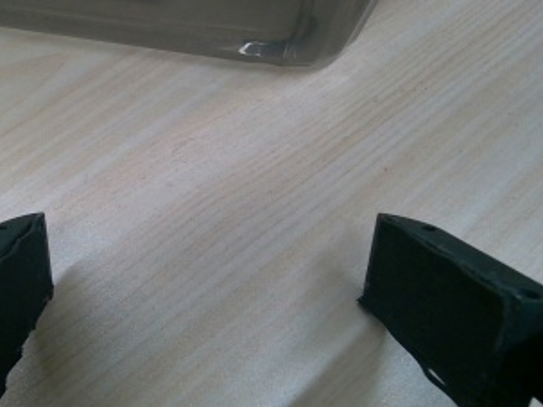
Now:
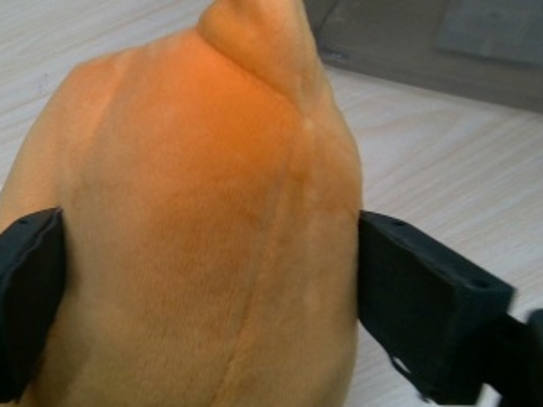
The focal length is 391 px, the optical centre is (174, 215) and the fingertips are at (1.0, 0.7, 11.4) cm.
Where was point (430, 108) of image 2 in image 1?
[33, 55]
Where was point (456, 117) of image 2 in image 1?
[61, 63]
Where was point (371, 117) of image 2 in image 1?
out of view
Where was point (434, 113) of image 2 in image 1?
[36, 61]
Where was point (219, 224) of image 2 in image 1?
out of view
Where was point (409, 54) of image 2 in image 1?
out of view
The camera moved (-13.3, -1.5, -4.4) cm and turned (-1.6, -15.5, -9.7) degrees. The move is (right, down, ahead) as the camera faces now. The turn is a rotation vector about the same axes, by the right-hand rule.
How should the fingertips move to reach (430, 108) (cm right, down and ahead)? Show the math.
Same point in image 1: (33, 55)
Lens distortion: small
With the camera's turn undone = (33, 55) rotated by (1.6, 15.5, 9.7) degrees = (171, 38)
Disparity in x = 171 - 430 = -259 px
Pixels from centre = 171 - 174 = -3 px
Depth = (focal length * move right - pixels from centre * move ahead) / disparity = (391 * (-13.3) - (-3) * (-4.4)) / (-259) = (-5200.3 - 13.2) / (-259) = -5213.5 / (-259) = 20.1 cm
Right of the camera: about 13.4 cm
Down from the camera: about -5.6 cm
From the fingertips = (right, down, depth) - fingertips = (13.4, -5.6, 20.1) - (1.0, 0.7, 11.4) = (12.4, -6.3, 8.7) cm
If I closed now, would that point be between the fingertips? no
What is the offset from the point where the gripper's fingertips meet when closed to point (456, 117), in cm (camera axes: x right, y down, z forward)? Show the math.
Same point in image 1: (61, 63)
Lens distortion: small
With the camera's turn undone = (61, 63) rotated by (1.6, 15.5, 9.7) degrees = (196, 47)
Disparity in x = 196 - 456 = -260 px
Pixels from centre = 196 - 174 = 22 px
Depth = (focal length * move right - pixels from centre * move ahead) / disparity = (391 * (-13.3) - 22 * (-4.4)) / (-260) = (-5200.3 - (-96.8)) / (-260) = -5103.5 / (-260) = 19.6 cm
Right of the camera: about 14.3 cm
Down from the camera: about -5.0 cm
From the fingertips = (right, down, depth) - fingertips = (14.3, -5.0, 19.6) - (1.0, 0.7, 11.4) = (13.3, -5.7, 8.2) cm
If I closed now, would that point be between the fingertips? no
